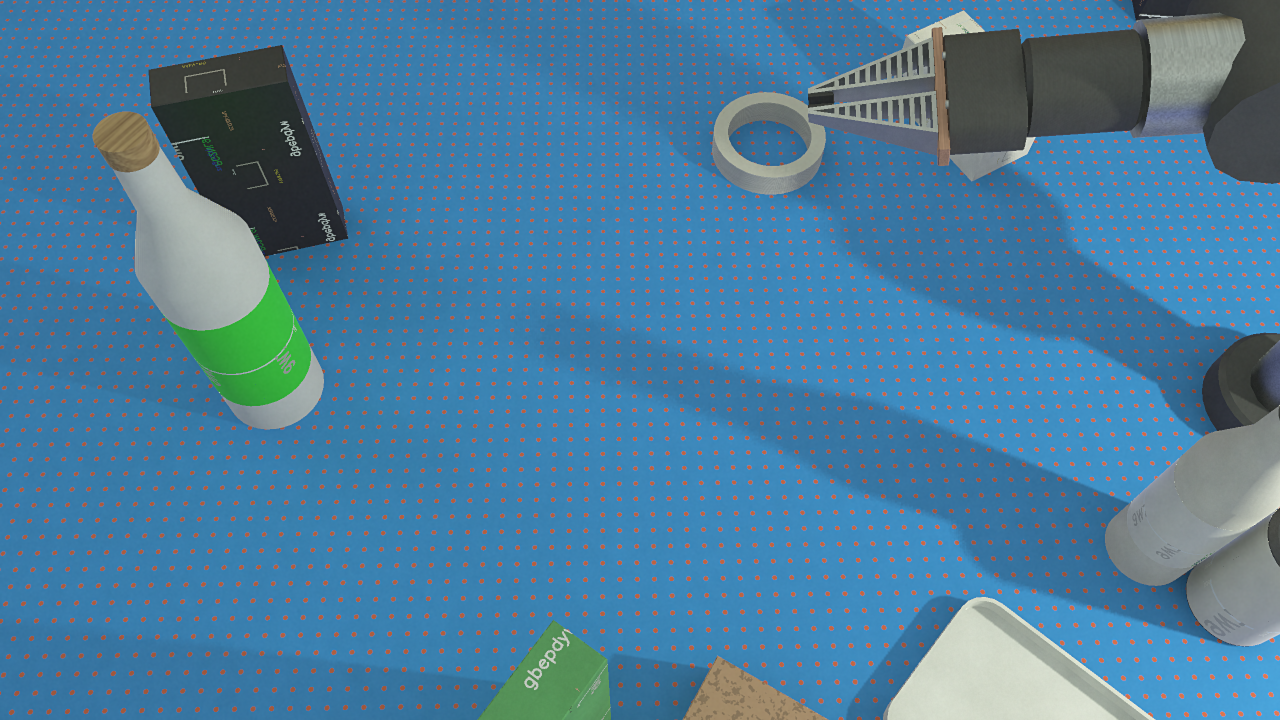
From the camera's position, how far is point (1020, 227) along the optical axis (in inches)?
36.88

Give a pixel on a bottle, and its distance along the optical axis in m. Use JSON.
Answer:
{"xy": [212, 284], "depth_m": 0.668}

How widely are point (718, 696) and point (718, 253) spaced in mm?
387

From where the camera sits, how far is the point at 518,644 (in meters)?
0.748

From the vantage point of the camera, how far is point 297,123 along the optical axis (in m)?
0.793

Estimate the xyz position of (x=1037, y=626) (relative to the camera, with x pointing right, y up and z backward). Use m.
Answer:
(0.287, -0.192, -0.759)

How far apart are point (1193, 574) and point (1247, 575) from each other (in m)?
0.075

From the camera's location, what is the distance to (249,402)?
790 mm

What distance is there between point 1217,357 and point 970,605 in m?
0.323

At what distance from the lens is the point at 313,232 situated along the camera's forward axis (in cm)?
90.2

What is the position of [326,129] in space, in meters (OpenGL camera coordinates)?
(-0.293, 0.216, -0.984)

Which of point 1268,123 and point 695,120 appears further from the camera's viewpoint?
point 695,120

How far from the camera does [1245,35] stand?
1.745 feet

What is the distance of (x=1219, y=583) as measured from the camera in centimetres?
72.4

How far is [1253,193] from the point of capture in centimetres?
95.9

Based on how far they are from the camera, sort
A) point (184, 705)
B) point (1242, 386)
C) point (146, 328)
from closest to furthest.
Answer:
point (184, 705) < point (1242, 386) < point (146, 328)

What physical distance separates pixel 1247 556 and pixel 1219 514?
54 mm
